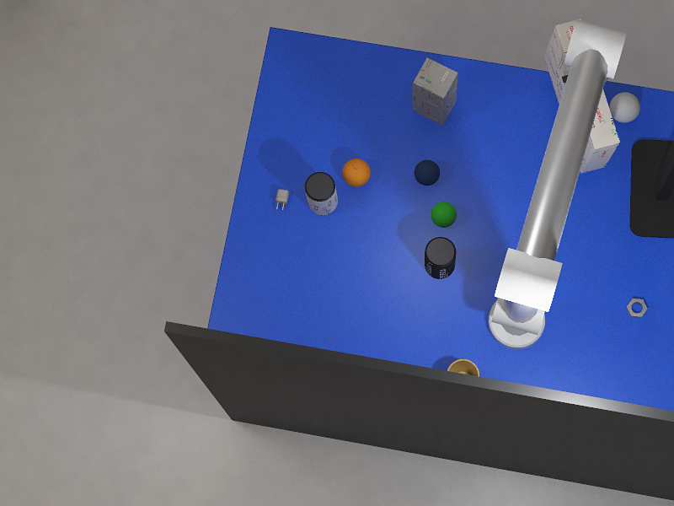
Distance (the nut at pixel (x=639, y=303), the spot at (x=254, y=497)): 1.24 m.
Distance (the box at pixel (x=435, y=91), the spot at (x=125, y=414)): 1.37 m.
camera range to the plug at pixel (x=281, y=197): 3.71 m.
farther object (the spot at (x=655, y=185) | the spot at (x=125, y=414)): The spot at (x=125, y=414).
